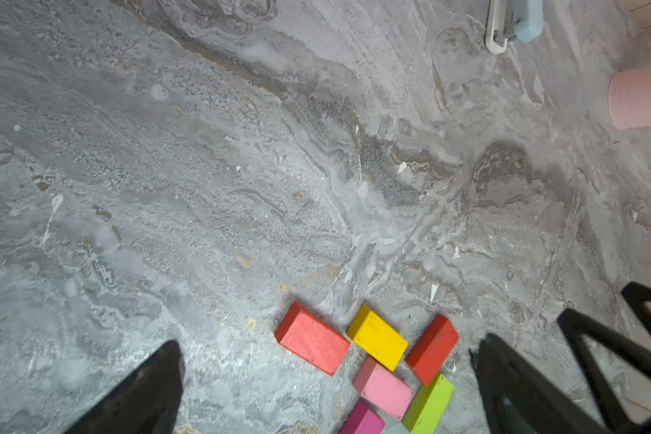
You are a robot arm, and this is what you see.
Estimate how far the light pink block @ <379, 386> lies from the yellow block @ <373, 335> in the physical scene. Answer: ~4.6cm
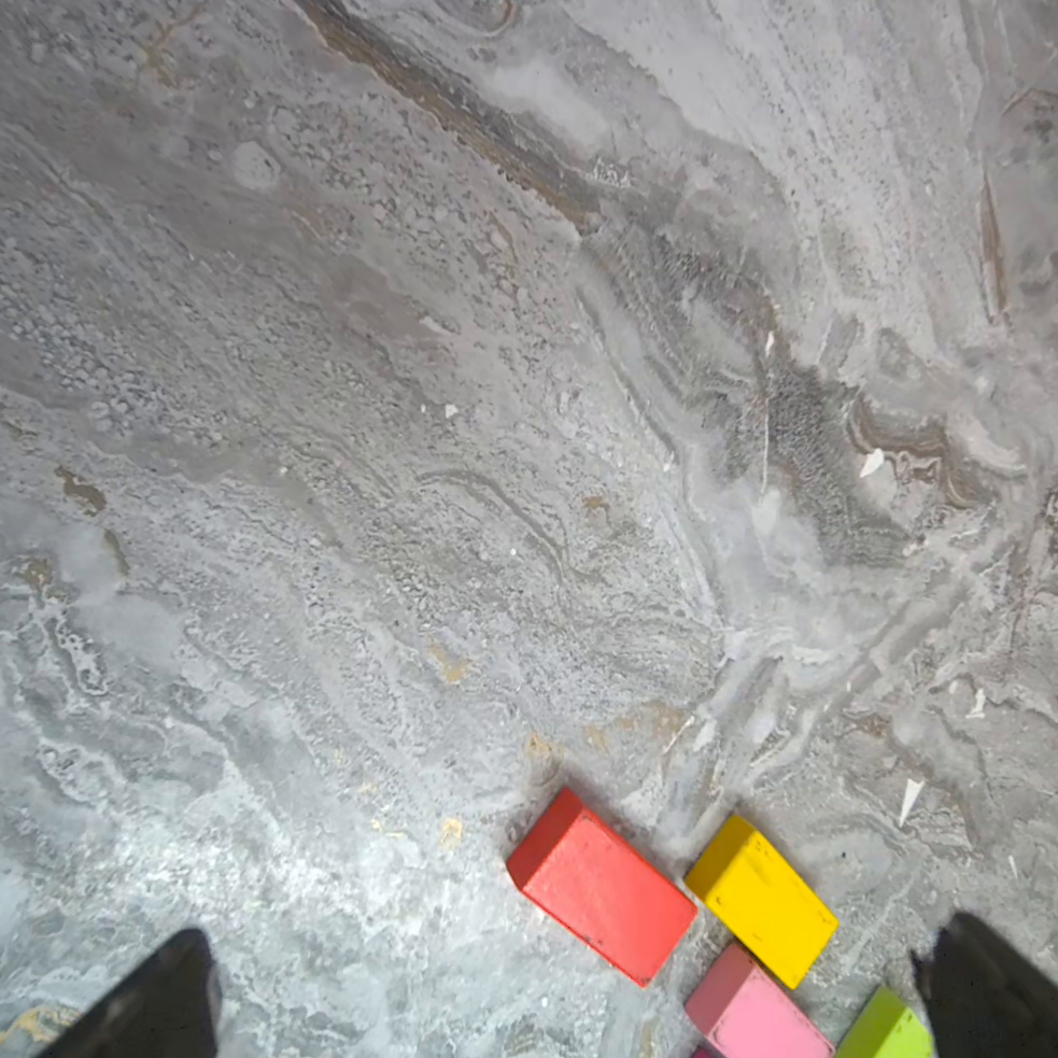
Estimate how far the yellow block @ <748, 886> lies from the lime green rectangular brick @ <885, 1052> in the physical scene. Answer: ~10.8cm
